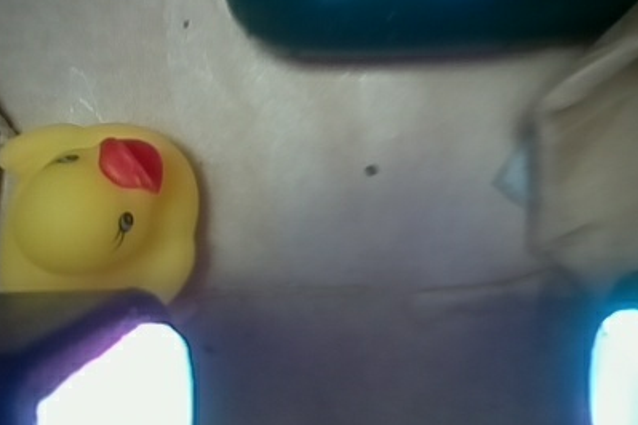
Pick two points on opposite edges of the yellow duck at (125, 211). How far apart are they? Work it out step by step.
Physical size ≈ 2.8 cm
Endpoints: (8, 203), (197, 216)
Size in pixels = √((197 − 8)² + (216 − 203)²) = 189 px
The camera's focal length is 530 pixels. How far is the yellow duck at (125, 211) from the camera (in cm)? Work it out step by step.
Depth = focal length × physical size ÷ size in pixels = 530 × 2.8 ÷ 189 = 7.9 cm
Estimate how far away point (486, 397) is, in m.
0.098
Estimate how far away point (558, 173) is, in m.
0.097
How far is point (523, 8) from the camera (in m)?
0.082
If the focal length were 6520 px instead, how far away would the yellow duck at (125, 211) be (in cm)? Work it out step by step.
Depth = focal length × physical size ÷ size in pixels = 6520 × 2.8 ÷ 189 = 96.6 cm
